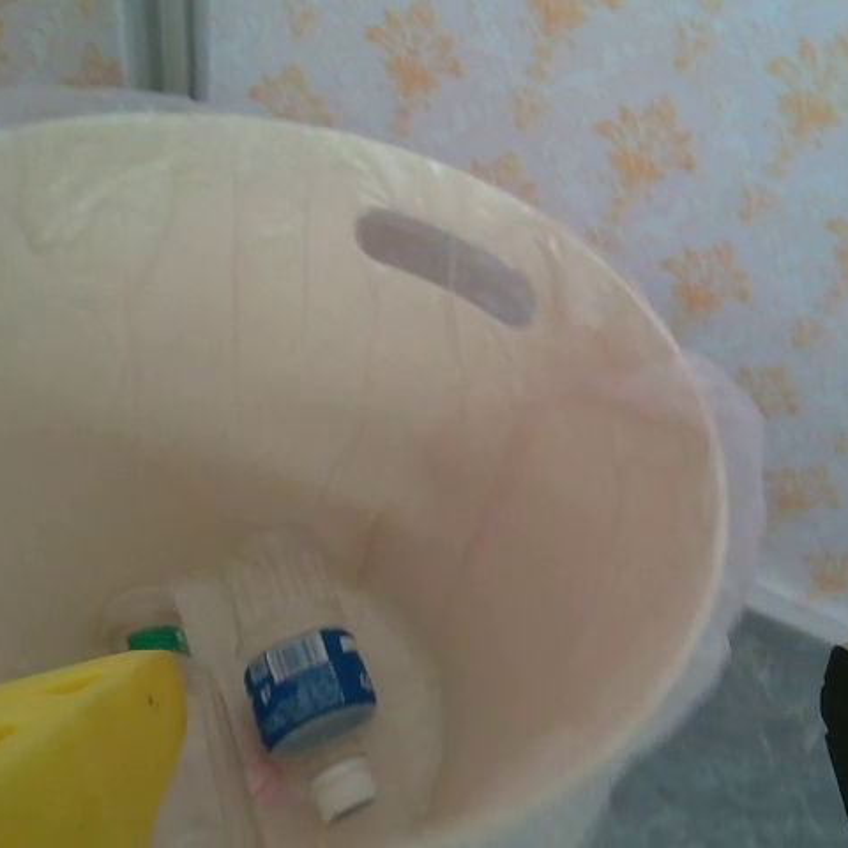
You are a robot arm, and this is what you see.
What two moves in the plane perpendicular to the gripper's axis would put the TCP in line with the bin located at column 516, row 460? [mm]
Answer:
Right 8 millimeters, then down 84 millimeters
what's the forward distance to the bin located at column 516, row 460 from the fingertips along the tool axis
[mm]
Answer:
About 217 millimeters
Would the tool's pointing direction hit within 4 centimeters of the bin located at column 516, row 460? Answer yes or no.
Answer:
No
